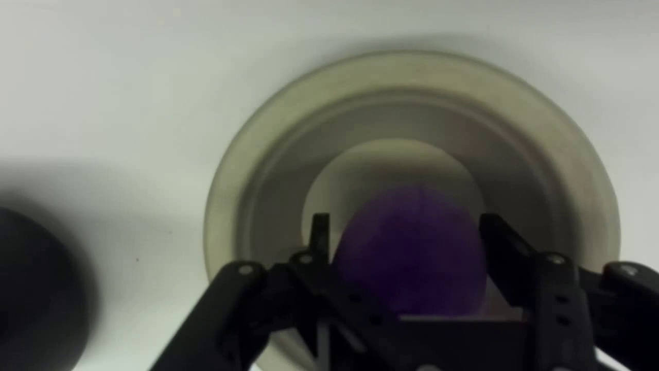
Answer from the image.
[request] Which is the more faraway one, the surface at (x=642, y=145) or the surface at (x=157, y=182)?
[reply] The surface at (x=157, y=182)
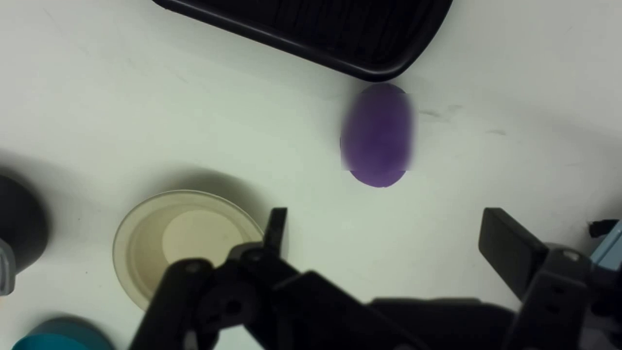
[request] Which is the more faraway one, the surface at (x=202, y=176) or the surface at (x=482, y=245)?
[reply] The surface at (x=202, y=176)
